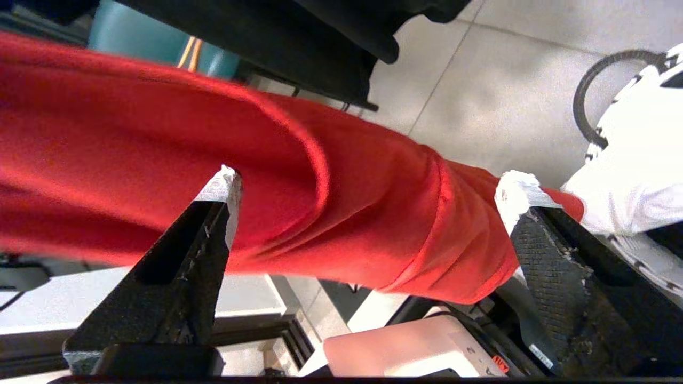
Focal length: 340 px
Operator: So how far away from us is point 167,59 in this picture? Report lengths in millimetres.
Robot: 1116
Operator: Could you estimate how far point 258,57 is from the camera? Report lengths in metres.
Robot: 0.490
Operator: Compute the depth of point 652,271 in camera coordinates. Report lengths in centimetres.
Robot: 41.9
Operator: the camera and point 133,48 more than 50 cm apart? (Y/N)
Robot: Y
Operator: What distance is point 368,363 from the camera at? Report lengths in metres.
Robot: 0.320
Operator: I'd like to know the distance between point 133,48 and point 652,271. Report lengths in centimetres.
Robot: 137.8
